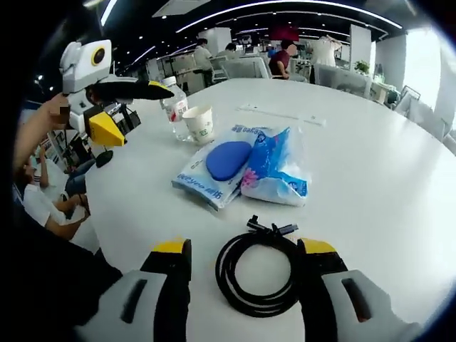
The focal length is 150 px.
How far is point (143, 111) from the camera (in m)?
1.618
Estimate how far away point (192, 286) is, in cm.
15.1
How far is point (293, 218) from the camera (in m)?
0.209
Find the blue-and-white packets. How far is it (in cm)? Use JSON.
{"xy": [246, 167], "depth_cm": 26.0}
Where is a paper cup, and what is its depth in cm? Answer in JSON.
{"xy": [200, 124], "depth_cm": 32.3}
